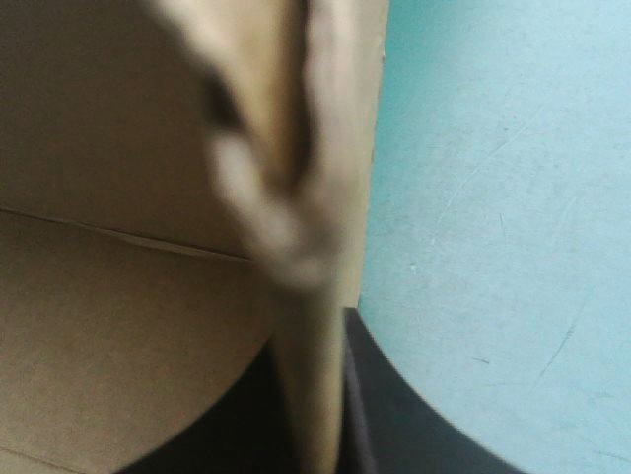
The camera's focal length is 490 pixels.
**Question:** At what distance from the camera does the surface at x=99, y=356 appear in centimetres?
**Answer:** 21.3 cm

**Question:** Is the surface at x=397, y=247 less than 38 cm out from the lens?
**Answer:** Yes

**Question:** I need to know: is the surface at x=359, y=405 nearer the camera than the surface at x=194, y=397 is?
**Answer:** Yes

